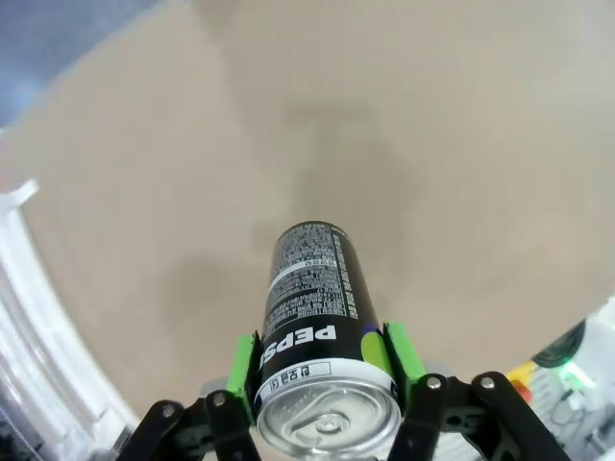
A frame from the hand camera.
The direct distance between the surface at (470, 379) and the surface at (588, 377) works out to 0.331 meters.
Measured point to point, the surface at (171, 252) and the surface at (592, 100) are 0.553 meters apart.
The vector from the surface at (73, 391) to the surface at (495, 228) has a length of 0.583 meters.
